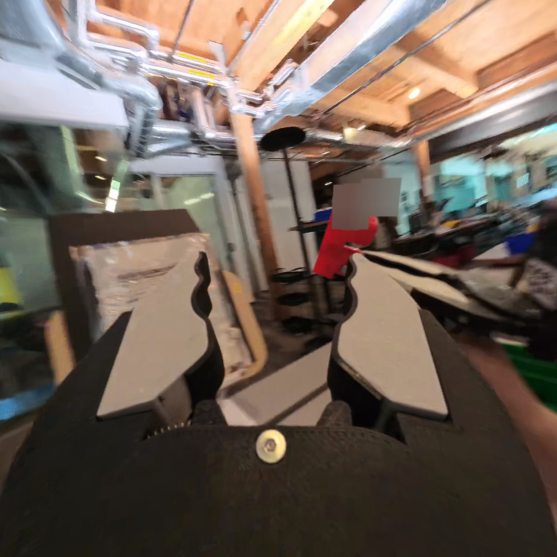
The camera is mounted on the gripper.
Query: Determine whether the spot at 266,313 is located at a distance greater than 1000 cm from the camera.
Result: No.
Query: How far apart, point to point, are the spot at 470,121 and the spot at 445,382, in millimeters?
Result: Approximately 6695 mm.
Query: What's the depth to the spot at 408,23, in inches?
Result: Approximately 75.9 in.
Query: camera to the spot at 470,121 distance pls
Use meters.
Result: Approximately 4.765 m.
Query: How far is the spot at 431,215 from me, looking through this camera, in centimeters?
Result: Approximately 443.1 cm.
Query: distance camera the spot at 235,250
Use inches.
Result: Approximately 176.1 in.
